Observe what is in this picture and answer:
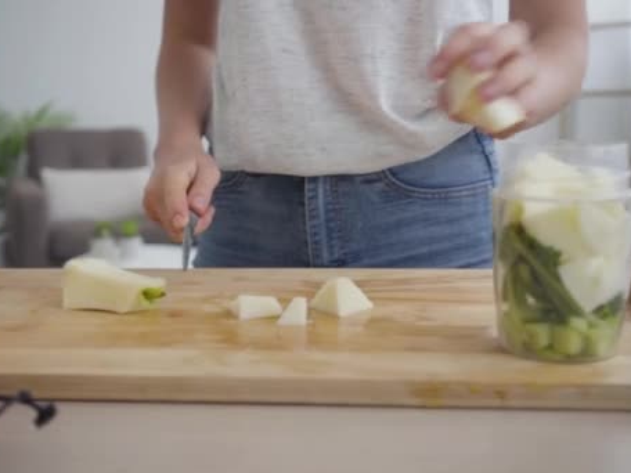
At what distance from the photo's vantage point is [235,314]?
852 millimetres

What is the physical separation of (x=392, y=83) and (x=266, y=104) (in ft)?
0.50

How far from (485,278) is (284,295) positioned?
0.75 feet

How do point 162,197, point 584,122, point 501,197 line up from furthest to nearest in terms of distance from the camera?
point 584,122 > point 162,197 > point 501,197

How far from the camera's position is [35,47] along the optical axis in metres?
4.92

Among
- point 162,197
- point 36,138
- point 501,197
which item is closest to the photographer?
point 501,197

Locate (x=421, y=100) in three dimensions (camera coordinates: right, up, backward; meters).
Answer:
(0.12, 0.16, -1.03)

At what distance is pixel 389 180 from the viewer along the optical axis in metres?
1.03

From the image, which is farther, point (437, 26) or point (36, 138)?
point (36, 138)

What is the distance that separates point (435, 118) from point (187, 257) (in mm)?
342

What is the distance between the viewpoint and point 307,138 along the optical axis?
101 centimetres

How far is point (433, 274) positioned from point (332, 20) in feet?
1.05

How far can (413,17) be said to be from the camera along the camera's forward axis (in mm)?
1016

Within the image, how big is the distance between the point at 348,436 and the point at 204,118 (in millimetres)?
668

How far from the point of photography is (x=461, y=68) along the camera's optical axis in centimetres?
69

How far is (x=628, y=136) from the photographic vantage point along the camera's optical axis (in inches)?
144

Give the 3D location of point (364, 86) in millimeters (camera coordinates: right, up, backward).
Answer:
(57, 173, -999)

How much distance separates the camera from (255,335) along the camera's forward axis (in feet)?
2.57

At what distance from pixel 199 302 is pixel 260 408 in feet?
0.89

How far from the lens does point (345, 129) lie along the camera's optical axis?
1023 millimetres

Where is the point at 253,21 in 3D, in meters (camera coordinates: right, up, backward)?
(-0.07, 0.26, -1.02)

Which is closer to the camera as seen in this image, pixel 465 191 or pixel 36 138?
pixel 465 191

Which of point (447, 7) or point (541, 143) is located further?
point (447, 7)
